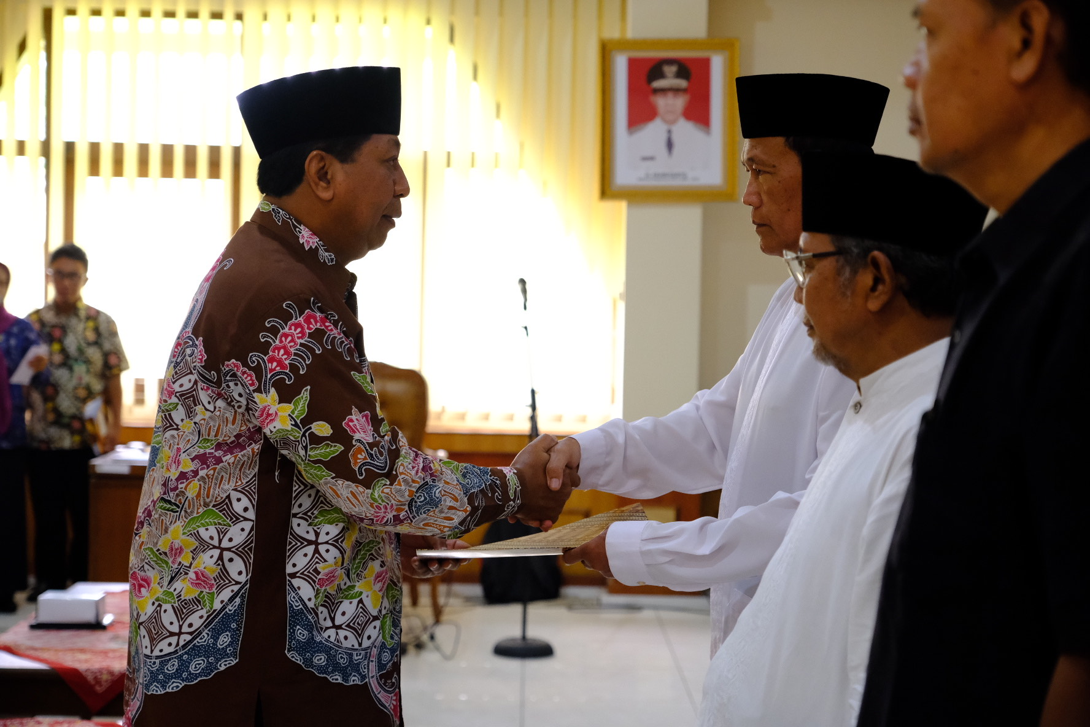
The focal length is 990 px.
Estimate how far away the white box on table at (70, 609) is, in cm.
298.6
